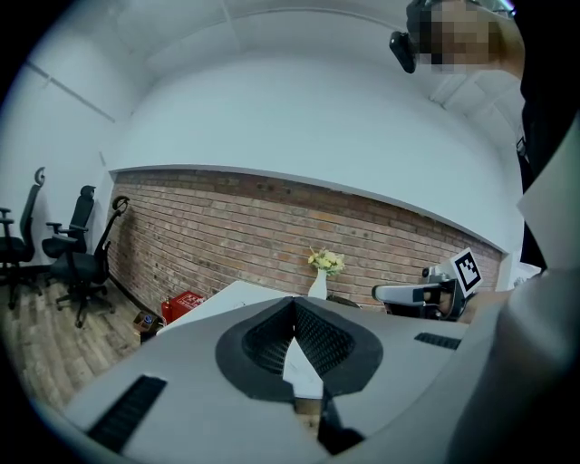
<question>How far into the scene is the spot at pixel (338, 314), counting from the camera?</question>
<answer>Approximately 2.8 in</answer>
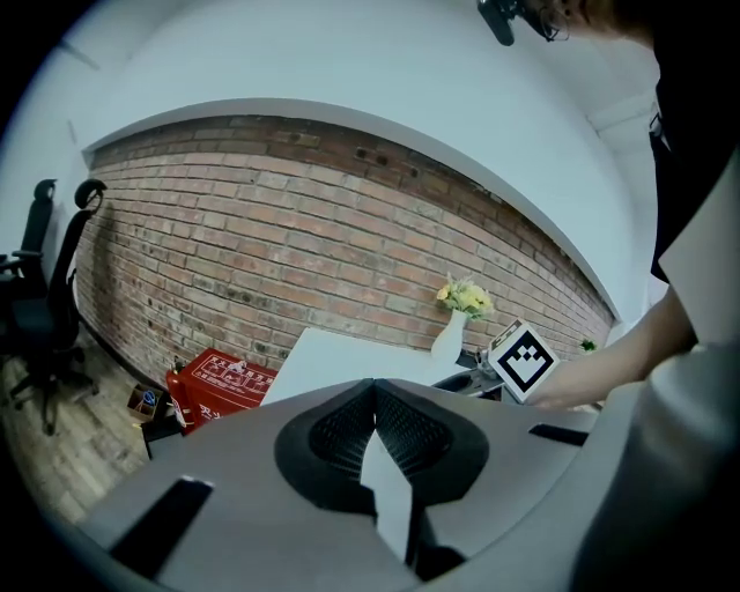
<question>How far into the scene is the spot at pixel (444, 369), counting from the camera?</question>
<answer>Approximately 21.4 in</answer>
